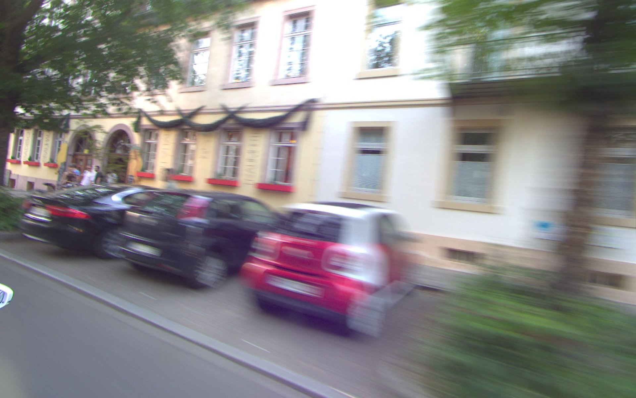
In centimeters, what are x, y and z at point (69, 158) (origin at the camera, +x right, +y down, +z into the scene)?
(-1363, -259, 1778)

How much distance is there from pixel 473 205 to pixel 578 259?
19.6ft

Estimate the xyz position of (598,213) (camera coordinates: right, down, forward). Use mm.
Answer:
(2247, 44, 2629)

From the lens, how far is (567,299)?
2699mm

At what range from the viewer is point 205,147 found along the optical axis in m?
12.9

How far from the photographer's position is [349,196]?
32.6 ft

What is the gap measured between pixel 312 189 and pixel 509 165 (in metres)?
5.55

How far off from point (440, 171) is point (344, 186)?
2796 mm

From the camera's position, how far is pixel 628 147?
2.60m

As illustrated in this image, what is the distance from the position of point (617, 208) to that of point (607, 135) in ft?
1.88

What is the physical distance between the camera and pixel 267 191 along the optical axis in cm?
1141

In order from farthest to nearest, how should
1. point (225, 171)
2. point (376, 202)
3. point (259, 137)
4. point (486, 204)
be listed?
point (225, 171), point (259, 137), point (376, 202), point (486, 204)

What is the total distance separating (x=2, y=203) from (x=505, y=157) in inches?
468

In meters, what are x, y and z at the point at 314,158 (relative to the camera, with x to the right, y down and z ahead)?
(-0.17, -1.56, 10.65)

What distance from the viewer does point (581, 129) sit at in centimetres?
267

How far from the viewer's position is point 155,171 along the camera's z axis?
1426 centimetres

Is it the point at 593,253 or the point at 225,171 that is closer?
the point at 593,253

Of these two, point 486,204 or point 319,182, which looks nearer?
point 486,204

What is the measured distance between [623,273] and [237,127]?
1162 centimetres

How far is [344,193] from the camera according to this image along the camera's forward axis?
10.0 m

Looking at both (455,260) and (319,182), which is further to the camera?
(319,182)

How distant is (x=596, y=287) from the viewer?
2.63 metres

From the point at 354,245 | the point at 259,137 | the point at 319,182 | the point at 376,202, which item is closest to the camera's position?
the point at 354,245
